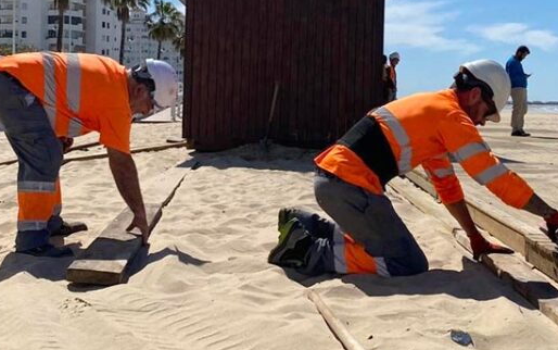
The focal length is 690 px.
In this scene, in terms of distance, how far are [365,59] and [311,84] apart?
98 cm

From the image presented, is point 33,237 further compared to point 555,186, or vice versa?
point 555,186

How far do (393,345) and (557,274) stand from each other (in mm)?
1485

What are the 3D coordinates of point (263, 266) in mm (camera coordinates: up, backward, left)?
(-559, -4243, 95)

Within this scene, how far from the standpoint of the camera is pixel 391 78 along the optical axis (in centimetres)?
1384

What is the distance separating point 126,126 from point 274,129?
6905 mm

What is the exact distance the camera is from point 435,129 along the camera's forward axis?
3847mm

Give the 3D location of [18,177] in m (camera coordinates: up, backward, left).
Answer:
(-0.02, -4.57, 1.69)

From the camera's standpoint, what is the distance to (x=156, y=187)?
23.6ft

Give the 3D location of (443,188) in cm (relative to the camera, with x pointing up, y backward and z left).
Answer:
(-9, -441, -106)

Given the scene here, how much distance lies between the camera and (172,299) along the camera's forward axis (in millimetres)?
3679

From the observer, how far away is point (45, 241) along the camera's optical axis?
178 inches

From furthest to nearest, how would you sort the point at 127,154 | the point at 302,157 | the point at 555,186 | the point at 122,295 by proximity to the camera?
the point at 302,157 → the point at 555,186 → the point at 127,154 → the point at 122,295

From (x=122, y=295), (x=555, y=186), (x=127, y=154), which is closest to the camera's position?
(x=122, y=295)

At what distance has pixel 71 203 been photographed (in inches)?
253

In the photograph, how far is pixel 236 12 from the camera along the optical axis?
36.5 ft

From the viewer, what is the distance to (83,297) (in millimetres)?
3660

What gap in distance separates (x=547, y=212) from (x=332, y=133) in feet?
25.1

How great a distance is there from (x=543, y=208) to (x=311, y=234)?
1379 mm

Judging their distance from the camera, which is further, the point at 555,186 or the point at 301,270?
the point at 555,186

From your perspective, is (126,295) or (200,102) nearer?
(126,295)

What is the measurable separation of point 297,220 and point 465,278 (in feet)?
3.49

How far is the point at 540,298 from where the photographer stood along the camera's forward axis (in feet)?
11.3
